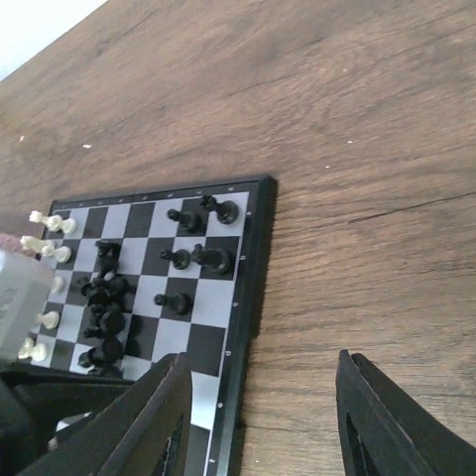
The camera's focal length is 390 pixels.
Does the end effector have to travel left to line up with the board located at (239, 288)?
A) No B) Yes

B) Yes

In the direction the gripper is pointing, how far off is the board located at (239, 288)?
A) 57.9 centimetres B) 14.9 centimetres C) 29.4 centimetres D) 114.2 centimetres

B) 14.9 centimetres

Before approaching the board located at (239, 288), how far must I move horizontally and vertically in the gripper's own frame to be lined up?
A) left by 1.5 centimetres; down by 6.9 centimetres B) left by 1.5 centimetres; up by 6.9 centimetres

A) left by 1.5 centimetres; down by 6.9 centimetres

